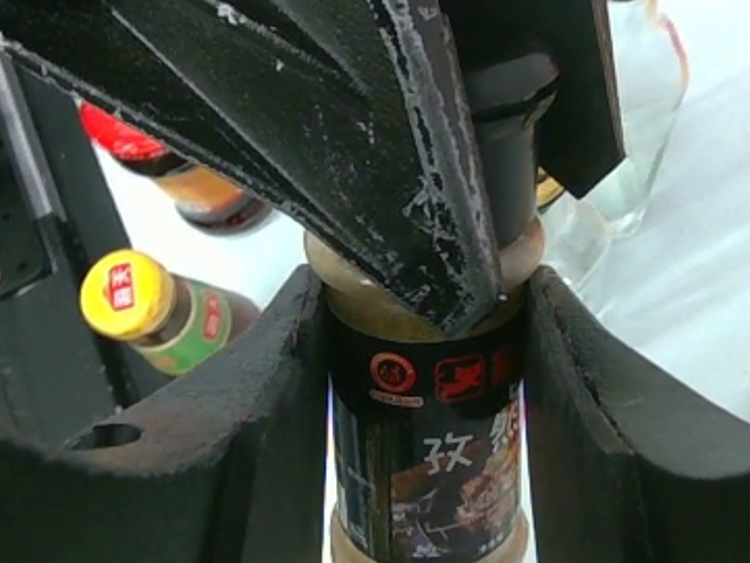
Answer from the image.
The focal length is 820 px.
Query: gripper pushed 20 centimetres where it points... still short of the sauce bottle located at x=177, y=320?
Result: no
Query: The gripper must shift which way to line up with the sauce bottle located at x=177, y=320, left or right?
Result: left
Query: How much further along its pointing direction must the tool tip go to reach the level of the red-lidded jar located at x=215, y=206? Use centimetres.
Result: 20.5 centimetres
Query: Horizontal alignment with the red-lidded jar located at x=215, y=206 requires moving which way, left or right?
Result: left
